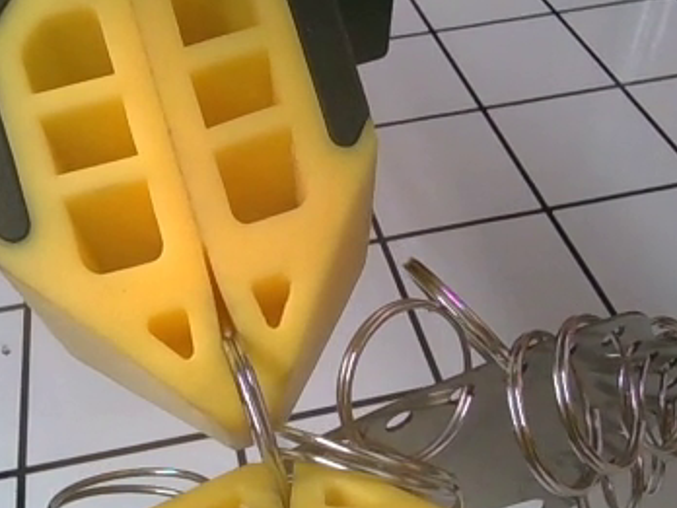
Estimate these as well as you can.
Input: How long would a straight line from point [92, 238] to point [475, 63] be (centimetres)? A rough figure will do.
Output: Somewhere around 50 centimetres.
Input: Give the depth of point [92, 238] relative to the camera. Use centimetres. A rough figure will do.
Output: 10 centimetres, roughly.
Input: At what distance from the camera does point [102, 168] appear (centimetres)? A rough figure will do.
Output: That's 9 centimetres.
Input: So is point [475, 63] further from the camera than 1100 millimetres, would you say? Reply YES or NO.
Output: NO
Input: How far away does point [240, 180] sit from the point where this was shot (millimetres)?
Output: I'd say 100 millimetres.
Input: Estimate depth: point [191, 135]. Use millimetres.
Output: It's about 94 millimetres away.
